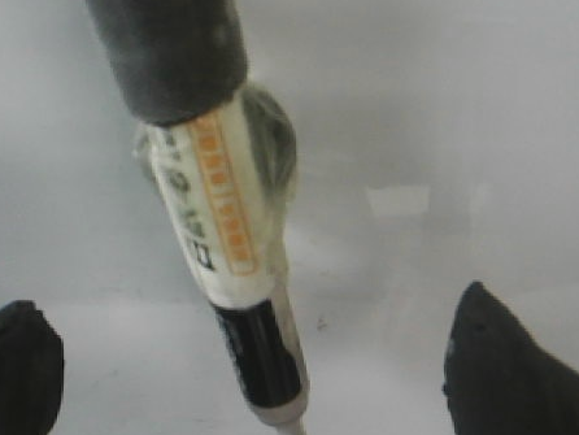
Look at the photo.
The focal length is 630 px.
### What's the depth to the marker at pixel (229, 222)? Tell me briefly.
In this image, the depth of the marker at pixel (229, 222) is roughly 10.4 centimetres.

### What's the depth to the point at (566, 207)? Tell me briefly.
In this image, the depth of the point at (566, 207) is roughly 15.0 centimetres.

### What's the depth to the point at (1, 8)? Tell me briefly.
In this image, the depth of the point at (1, 8) is roughly 10.5 centimetres.

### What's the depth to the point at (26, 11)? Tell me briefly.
In this image, the depth of the point at (26, 11) is roughly 10.6 centimetres.

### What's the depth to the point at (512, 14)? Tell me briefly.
In this image, the depth of the point at (512, 14) is roughly 11.8 centimetres.

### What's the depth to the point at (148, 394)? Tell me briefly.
In this image, the depth of the point at (148, 394) is roughly 17.8 centimetres.

